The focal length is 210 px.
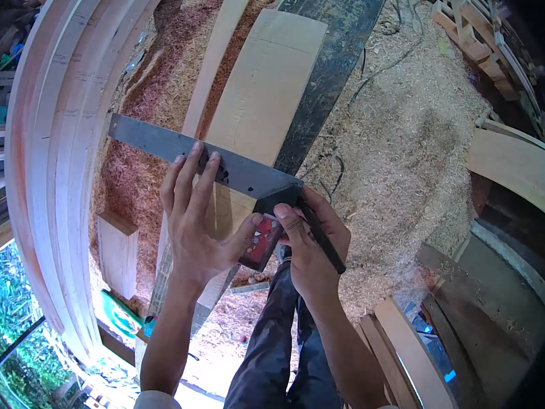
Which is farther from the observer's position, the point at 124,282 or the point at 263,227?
the point at 124,282

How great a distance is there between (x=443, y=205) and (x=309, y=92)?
2.979ft

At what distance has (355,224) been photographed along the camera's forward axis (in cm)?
85.4

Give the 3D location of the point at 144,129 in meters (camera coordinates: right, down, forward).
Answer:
(-0.170, -0.103, 0.233)

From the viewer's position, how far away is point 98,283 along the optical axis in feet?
4.31

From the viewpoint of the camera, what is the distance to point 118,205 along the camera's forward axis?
2.359 ft

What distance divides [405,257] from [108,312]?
207.6 cm

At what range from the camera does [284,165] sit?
0.867 feet

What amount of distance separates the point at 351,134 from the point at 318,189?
0.25 m

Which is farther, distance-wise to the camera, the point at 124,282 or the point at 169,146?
the point at 124,282

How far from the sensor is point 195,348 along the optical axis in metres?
1.29

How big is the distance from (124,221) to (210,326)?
913mm

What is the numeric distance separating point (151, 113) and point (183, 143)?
579mm

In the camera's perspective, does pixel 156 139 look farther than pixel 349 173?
No

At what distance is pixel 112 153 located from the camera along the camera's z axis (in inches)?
25.94

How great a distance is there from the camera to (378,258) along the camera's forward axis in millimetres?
852

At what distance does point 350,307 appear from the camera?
0.95 meters

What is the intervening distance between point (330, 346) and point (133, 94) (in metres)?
0.97

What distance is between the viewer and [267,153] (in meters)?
0.22

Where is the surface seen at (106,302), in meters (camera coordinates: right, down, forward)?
(-1.232, 0.757, 1.087)

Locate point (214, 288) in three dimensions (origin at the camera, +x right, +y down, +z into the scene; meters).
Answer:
(-0.084, 0.125, 0.286)
